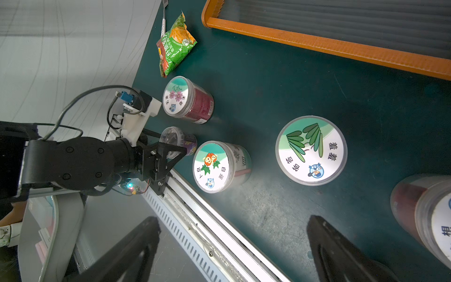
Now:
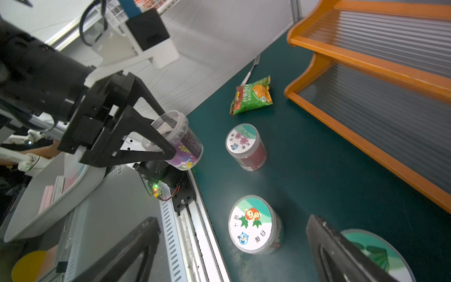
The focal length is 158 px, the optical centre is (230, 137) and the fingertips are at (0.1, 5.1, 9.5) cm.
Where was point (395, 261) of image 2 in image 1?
[326, 128]
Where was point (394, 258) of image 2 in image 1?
[325, 126]
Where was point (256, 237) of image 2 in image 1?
[219, 175]
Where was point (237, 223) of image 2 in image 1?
[201, 173]
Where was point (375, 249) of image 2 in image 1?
[310, 127]
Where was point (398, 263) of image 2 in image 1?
[328, 129]
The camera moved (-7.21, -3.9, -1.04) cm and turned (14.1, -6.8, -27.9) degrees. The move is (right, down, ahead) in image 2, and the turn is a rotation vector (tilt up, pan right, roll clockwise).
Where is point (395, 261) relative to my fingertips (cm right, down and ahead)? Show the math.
In image 1: (326, 128)
Lens distortion: small
With the camera's turn undone = (326, 128) rotated by (-14.1, 6.8, 27.9) degrees = (341, 225)
Disparity in x = 341 - 395 = -54 px
Pixels from centre = 341 - 230 = 111 px
Depth = (focal length * move right - pixels from centre * move ahead) / disparity = (158 * (-7.21) - 111 * (-1.04)) / (-54) = (-1139.18 - (-115.44)) / (-54) = -1023.74 / (-54) = 19.0 cm
Right of the camera ~ 19.8 cm
Down from the camera ~ 14.0 cm
Offset = (right, down, depth) - fingertips = (19.8, 14.0, 19.0) - (0.1, 5.1, 9.5) = (19.7, 8.9, 9.5) cm
Would the fingertips close on that exact spot? no
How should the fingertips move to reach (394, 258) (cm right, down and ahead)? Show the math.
In image 1: (325, 126)
Lens distortion: small
With the camera's turn undone = (325, 126) rotated by (-14.1, 6.8, 27.9) degrees = (341, 222)
Disparity in x = 341 - 394 = -53 px
Pixels from centre = 341 - 230 = 111 px
Depth = (focal length * move right - pixels from centre * move ahead) / disparity = (158 * (-7.21) - 111 * (-1.04)) / (-53) = (-1139.18 - (-115.44)) / (-53) = -1023.74 / (-53) = 19.3 cm
Right of the camera ~ 20.0 cm
Down from the camera ~ 14.0 cm
Offset = (right, down, depth) - fingertips = (20.0, 14.0, 19.3) - (0.1, 5.1, 9.5) = (19.9, 8.9, 9.8) cm
Would the fingertips close on that exact spot? no
